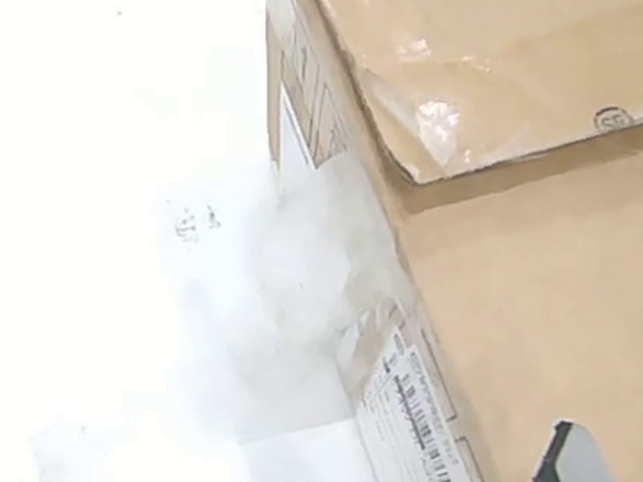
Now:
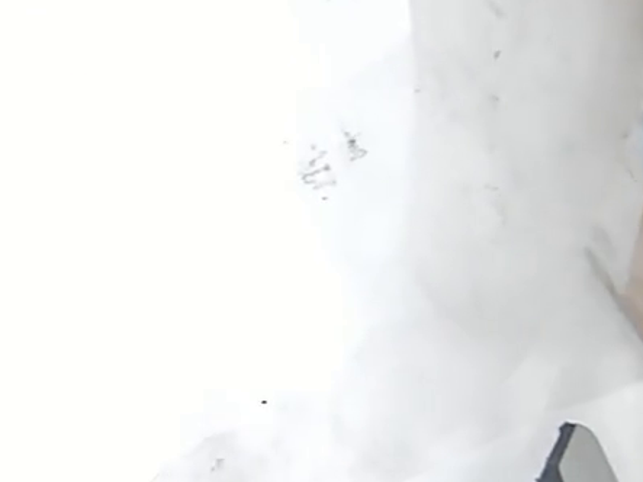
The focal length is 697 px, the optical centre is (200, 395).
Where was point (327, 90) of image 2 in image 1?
[194, 183]
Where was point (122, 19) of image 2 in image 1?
[45, 66]
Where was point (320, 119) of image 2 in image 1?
[186, 203]
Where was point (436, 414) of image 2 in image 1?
[229, 420]
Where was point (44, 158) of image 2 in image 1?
out of view
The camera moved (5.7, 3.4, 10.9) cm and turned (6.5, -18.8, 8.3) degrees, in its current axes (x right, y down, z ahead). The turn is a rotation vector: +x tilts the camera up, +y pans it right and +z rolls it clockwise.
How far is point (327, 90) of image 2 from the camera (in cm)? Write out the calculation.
Match in image 1: (194, 183)
Lens distortion: small
Without the rotation = (194, 183) rotated by (-6.5, 18.8, -8.3) degrees = (401, 246)
Shift in y = 246 - 90 = 156 px
Pixels from centre = 246 - 395 = -149 px
Depth = (focal length * move down - pixels from centre * move ahead) / shift = (697 * 3.4 - (-149) * 10.9) / 156 = (2369.8 - (-1624.1)) / 156 = 3993.9 / 156 = 25.6 cm
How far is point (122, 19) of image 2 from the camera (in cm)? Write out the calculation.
Match in image 1: (45, 66)
Lens distortion: small
Without the rotation = (45, 66) rotated by (-6.5, 18.8, -8.3) degrees = (240, 173)
Shift in y = 173 - 19 = 154 px
Pixels from centre = 173 - 395 = -222 px
Depth = (focal length * move down - pixels from centre * move ahead) / shift = (697 * 3.4 - (-222) * 10.9) / 154 = (2369.8 - (-2419.8)) / 154 = 4789.6 / 154 = 31.1 cm
